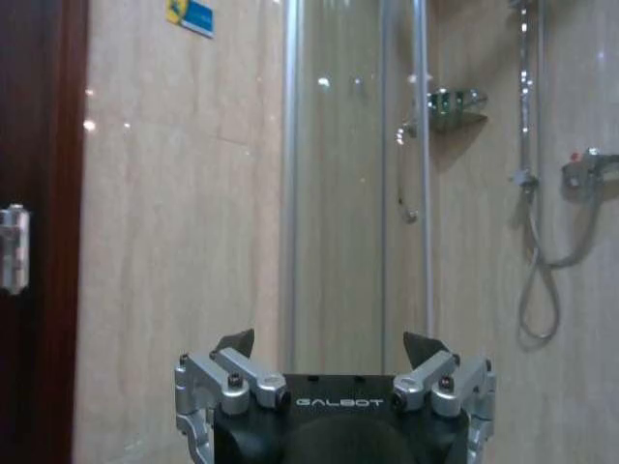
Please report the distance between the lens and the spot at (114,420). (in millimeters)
683
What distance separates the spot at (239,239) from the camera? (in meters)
0.855
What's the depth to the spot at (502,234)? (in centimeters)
121.9
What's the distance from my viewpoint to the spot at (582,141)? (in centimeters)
103.2
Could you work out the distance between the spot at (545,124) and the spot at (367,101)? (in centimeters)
80.5
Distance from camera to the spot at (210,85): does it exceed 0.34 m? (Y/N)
Y.
